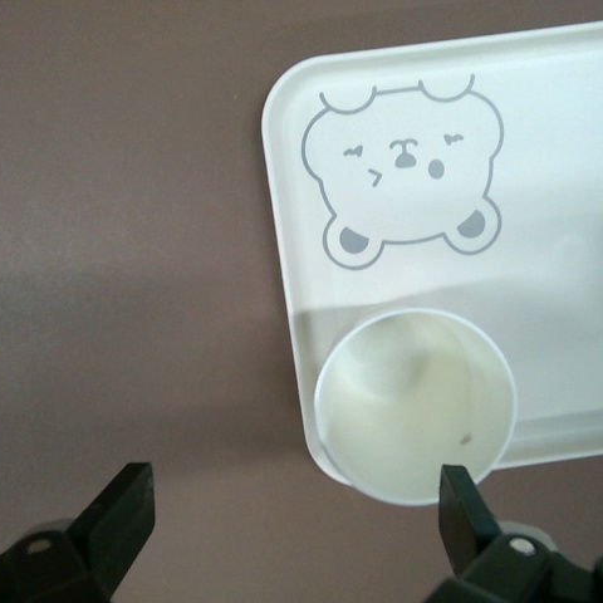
Question: Would you say the cup is left or right of the gripper?
Answer: Right, that's it.

Question: The gripper must shift which way to line up with the tray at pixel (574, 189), left or right?
Answer: My answer: right.

Question: Along the gripper's pointing direction, how far is the fingertip plane from the cup in millimeters?
Answer: 103 mm more.

Question: From the fingertips, how far forward (along the gripper axis) is the tray in millimeters?
Answer: Estimated 99 mm.

